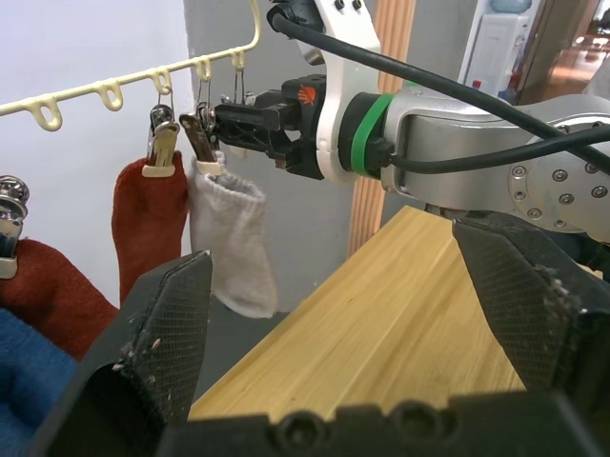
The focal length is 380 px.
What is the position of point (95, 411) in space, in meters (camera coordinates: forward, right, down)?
(0.060, -0.034, 0.030)

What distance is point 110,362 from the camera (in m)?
0.06

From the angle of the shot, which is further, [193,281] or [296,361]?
[296,361]

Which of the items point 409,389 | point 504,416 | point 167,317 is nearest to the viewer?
point 504,416

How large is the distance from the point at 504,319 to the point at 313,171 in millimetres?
161

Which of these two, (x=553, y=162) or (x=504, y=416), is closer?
(x=504, y=416)

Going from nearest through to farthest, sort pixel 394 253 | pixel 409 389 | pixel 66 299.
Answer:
1. pixel 66 299
2. pixel 409 389
3. pixel 394 253

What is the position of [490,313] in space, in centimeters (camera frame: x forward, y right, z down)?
(8.9, 4.5, 2.1)

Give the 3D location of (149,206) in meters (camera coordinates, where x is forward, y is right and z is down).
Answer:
(0.266, -0.109, -0.015)

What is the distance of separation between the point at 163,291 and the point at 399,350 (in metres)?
0.35

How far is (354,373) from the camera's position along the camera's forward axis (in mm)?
358

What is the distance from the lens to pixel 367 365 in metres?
0.37

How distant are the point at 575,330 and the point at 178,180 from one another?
0.816 ft

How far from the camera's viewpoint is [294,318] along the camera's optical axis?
1.364 ft

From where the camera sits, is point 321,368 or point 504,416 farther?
point 321,368

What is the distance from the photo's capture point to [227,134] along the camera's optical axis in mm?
241

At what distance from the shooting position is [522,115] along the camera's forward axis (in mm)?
139

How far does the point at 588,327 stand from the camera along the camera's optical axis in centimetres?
6.0

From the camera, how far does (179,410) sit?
7.4 centimetres

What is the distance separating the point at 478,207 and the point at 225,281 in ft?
0.69

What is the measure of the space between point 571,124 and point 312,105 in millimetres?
123

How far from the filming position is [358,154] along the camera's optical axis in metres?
0.20
